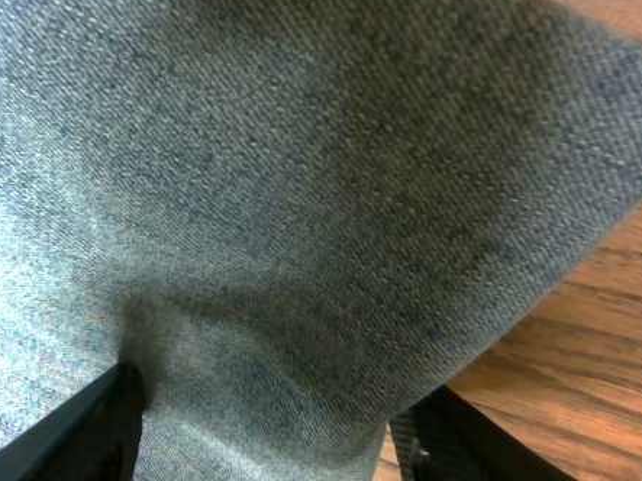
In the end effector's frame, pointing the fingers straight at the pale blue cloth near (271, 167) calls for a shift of 0.1 centimetres right and 4.5 centimetres up.
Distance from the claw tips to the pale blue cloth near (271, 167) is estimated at 4.6 centimetres.
